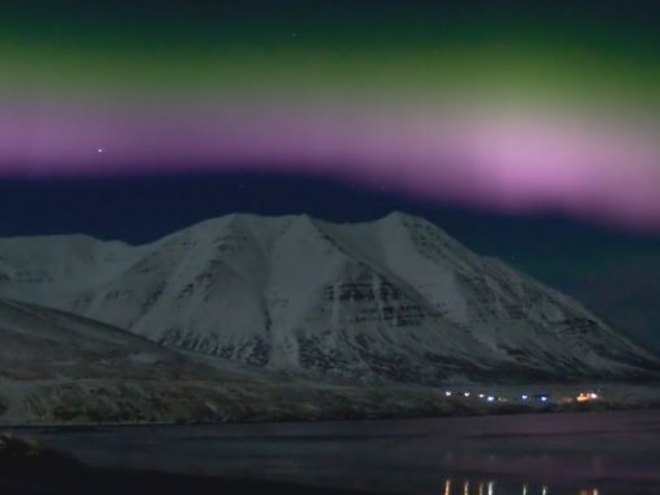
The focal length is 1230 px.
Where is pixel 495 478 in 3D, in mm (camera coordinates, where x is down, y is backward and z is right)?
(10624, -56623, 7630)

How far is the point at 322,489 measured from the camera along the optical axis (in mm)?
45369

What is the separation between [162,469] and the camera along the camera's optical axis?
206 ft

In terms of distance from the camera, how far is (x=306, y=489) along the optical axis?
44750mm

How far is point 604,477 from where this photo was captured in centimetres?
5854

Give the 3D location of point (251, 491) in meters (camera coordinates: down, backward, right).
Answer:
(8.45, -43.39, -2.68)

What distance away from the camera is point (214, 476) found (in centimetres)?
5502

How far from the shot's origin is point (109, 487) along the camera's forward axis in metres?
44.5

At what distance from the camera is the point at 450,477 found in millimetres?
56948

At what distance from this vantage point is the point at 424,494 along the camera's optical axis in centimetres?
4432

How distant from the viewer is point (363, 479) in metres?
55.3
